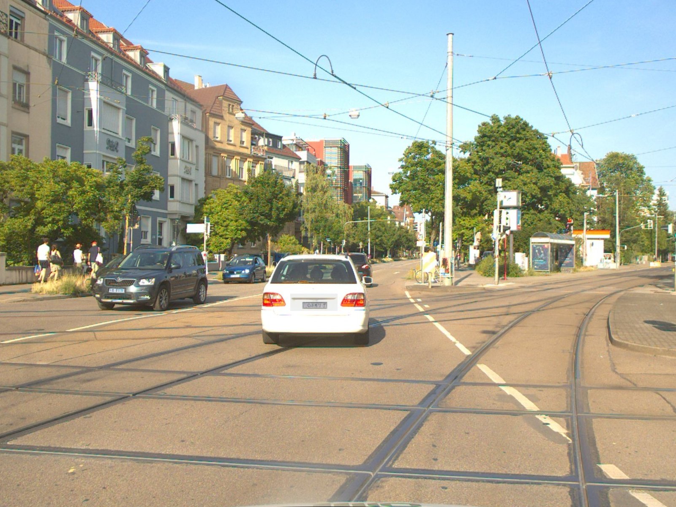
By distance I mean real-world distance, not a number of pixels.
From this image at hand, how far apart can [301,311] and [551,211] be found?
5468 cm

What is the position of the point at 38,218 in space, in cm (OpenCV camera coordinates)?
(-1352, -151, 3061)

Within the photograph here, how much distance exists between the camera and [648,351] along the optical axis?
10.8 metres

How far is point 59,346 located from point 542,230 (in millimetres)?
52037

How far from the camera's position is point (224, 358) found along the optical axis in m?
10.2

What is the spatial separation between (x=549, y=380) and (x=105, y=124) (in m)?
40.4

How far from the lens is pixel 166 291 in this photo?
1789 cm

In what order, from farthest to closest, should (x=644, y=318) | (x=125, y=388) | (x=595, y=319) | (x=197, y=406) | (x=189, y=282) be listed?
(x=189, y=282) > (x=595, y=319) > (x=644, y=318) > (x=125, y=388) > (x=197, y=406)

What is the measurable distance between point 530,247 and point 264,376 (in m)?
43.0

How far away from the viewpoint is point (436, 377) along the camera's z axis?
8.67 m

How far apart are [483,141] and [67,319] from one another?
50761 mm

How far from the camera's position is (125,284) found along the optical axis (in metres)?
17.7

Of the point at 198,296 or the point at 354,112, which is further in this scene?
the point at 354,112

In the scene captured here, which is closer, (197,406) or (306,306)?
(197,406)

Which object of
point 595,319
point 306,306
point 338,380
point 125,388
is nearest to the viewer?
point 125,388

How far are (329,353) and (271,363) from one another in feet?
4.21

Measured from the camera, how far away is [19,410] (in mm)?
6564

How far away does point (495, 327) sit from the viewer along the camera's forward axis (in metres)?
15.0

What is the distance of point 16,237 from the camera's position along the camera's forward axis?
2948cm

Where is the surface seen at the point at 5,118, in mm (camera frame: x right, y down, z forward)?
(-16537, -6406, 33690)

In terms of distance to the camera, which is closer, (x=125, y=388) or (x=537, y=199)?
(x=125, y=388)

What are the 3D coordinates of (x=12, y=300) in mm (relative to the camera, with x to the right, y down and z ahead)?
(-10359, 1416, 21622)

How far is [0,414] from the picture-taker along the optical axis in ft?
21.0
